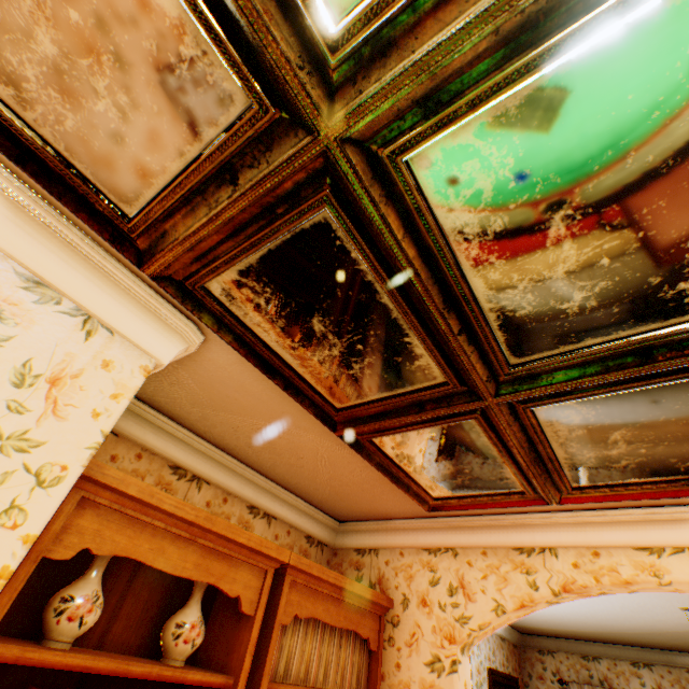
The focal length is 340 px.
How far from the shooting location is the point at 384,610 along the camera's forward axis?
9.59ft

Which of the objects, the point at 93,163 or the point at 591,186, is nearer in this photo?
the point at 591,186

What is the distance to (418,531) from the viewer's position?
10.7 ft

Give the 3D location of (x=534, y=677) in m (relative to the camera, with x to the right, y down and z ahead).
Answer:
(3.93, 6.89, 7.12)

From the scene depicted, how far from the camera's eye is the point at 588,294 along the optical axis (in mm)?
1275

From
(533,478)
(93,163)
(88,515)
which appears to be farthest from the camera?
(533,478)

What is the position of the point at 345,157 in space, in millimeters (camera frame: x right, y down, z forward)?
(2, -548, 1011)

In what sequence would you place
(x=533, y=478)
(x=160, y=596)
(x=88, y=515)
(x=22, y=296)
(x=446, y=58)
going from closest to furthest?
1. (x=446, y=58)
2. (x=22, y=296)
3. (x=88, y=515)
4. (x=160, y=596)
5. (x=533, y=478)

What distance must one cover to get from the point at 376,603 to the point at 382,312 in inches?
104

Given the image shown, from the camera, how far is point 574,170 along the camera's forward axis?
993 millimetres

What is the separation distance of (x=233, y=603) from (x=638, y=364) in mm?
2534

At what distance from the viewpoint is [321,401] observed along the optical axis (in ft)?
6.64

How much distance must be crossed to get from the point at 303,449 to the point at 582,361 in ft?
6.27

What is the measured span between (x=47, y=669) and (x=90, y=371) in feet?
4.53

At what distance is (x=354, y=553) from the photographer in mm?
3555

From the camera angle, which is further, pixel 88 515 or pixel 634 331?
pixel 88 515

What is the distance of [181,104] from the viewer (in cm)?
103

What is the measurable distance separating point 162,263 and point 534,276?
146cm

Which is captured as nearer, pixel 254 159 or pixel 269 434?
pixel 254 159

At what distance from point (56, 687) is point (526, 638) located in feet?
30.6

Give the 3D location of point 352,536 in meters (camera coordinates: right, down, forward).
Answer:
(0.09, 2.03, 3.63)

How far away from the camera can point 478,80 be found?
87cm

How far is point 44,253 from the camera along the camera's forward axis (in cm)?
135
